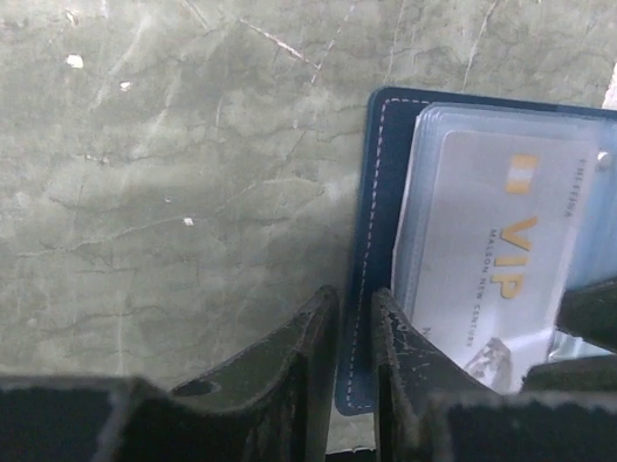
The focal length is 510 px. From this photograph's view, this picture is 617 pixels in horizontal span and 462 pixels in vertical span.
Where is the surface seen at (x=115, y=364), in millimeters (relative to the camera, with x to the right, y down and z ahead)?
(-53, 37, 147)

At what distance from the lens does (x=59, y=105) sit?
12.4 cm

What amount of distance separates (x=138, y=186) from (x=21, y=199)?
1.03 inches

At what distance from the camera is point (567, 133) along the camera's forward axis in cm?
13.8

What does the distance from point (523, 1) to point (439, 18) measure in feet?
0.085

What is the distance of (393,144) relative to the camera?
13.7 centimetres

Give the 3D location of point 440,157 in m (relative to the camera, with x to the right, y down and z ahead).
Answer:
(0.036, -0.020, 0.132)

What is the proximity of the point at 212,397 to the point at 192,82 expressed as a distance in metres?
0.082

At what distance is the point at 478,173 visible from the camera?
0.442ft

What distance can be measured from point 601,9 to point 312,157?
0.096 m

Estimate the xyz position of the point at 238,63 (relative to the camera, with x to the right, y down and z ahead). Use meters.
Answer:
(-0.017, -0.041, 0.128)

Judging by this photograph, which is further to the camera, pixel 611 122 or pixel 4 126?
pixel 611 122

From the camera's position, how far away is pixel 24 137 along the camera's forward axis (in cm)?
12.5

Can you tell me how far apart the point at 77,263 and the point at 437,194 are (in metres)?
0.095

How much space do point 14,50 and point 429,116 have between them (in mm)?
97

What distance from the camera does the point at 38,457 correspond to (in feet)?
0.108

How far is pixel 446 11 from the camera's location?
13.2cm

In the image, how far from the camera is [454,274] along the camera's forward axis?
144mm

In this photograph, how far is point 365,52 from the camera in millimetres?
132

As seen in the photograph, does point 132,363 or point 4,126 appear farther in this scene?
point 132,363
